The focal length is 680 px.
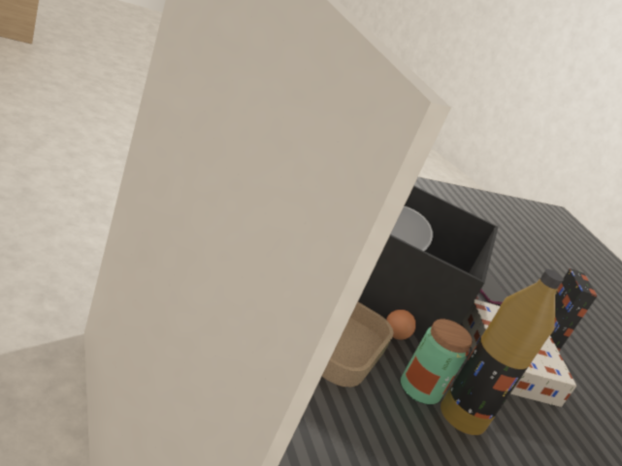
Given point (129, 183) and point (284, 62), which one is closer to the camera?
point (284, 62)

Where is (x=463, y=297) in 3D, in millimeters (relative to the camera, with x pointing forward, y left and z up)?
(1275, -287, -123)

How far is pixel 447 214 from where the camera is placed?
1535 mm

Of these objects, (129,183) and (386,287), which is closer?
(386,287)

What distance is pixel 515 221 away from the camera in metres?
2.073

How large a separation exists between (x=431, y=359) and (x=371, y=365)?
0.105 metres

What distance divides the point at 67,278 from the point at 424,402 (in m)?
1.516

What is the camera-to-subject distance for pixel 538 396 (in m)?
1.287

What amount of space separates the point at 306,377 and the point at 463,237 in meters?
0.934

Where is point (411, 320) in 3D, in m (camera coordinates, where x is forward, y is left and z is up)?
(1.281, -0.191, -0.165)

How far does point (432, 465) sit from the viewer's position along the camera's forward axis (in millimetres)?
1044

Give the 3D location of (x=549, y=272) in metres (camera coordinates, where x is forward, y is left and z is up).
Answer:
(1.033, -0.366, -0.061)

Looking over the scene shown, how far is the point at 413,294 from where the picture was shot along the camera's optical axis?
1306 millimetres

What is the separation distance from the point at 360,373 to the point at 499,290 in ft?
2.040

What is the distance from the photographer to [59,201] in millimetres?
2648

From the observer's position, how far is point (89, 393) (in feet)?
6.064

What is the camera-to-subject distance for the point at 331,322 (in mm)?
653

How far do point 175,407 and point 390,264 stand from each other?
0.479 meters

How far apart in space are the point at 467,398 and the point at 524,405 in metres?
0.214

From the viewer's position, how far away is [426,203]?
5.060 feet

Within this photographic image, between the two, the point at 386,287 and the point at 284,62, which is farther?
the point at 386,287

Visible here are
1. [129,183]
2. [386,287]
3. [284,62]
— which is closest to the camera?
[284,62]

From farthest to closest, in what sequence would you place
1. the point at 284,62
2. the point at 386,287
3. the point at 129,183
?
the point at 129,183 → the point at 386,287 → the point at 284,62
